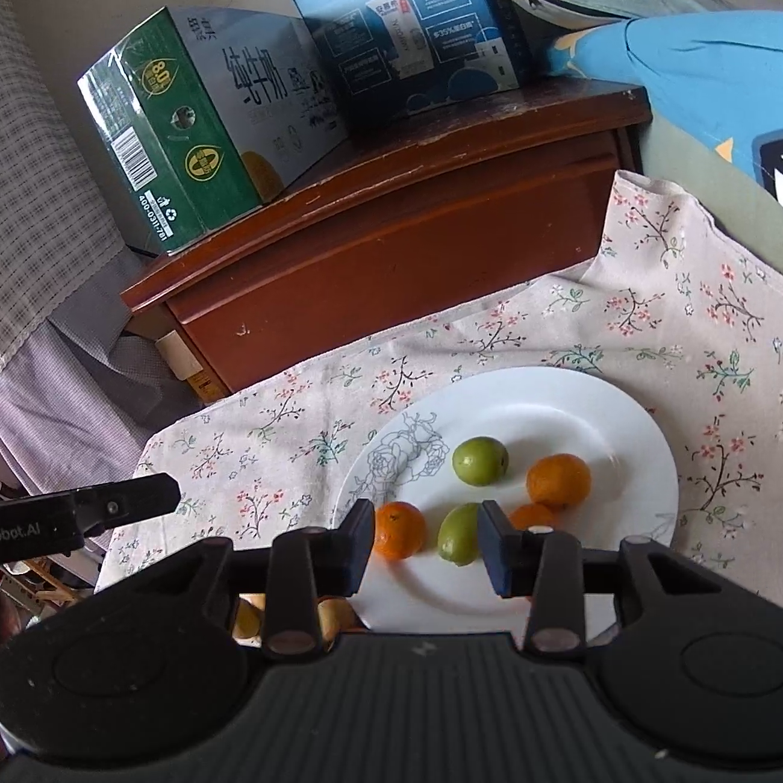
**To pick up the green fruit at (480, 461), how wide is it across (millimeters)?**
roughly 33 millimeters

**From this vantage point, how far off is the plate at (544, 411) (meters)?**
Roughly 0.290 meters.

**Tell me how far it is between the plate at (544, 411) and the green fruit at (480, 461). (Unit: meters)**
Best guess: 0.066 meters.

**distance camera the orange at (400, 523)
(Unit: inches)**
9.5 inches.

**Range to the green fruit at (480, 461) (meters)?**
That's 0.254 meters.

